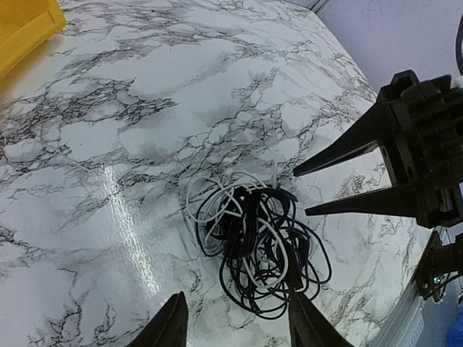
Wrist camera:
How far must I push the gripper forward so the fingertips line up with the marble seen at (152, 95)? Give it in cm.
approx. 19.2 centimeters
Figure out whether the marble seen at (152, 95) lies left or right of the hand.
left
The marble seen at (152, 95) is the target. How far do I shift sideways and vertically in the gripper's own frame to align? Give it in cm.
left 9.1 centimeters; up 6.7 centimeters
